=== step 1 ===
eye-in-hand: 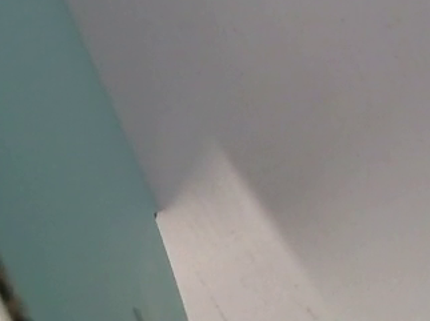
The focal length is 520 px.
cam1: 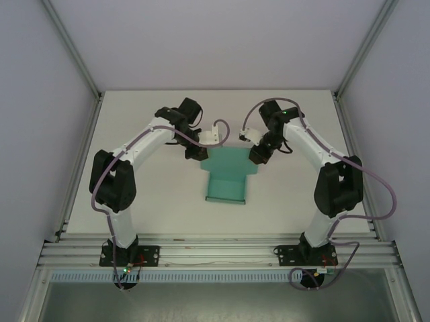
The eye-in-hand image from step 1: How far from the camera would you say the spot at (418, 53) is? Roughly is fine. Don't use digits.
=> twenty centimetres
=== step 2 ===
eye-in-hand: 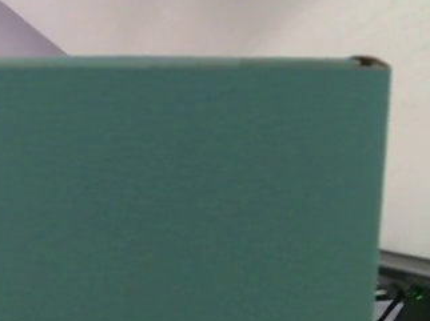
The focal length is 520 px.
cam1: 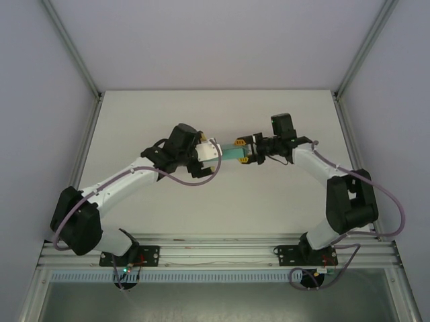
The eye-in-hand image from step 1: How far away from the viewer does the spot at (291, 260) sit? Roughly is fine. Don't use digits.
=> twenty-one centimetres
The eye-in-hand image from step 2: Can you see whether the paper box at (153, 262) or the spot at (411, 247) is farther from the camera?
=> the spot at (411, 247)
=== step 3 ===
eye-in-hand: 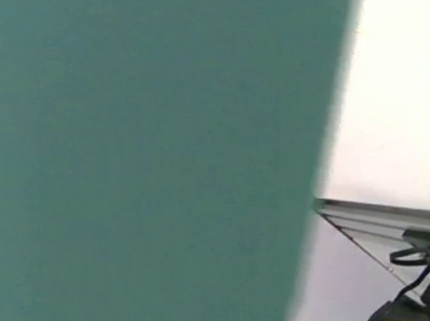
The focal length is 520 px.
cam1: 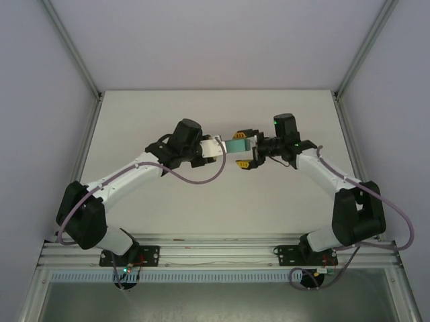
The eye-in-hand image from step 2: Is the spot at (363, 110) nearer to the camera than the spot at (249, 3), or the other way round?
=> the spot at (363, 110)
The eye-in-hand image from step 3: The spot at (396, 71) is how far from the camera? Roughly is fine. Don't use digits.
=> thirty-five centimetres
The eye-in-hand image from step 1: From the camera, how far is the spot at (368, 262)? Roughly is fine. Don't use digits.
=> twenty-one centimetres
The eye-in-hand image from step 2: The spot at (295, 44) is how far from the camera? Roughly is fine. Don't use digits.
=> thirty centimetres
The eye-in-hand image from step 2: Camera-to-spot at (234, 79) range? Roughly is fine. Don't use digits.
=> five centimetres
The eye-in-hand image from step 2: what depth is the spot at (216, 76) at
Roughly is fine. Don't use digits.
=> five centimetres
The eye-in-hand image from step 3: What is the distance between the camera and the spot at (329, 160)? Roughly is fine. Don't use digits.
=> fifty-nine centimetres
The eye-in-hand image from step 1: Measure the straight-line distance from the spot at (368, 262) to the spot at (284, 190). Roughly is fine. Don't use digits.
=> four centimetres
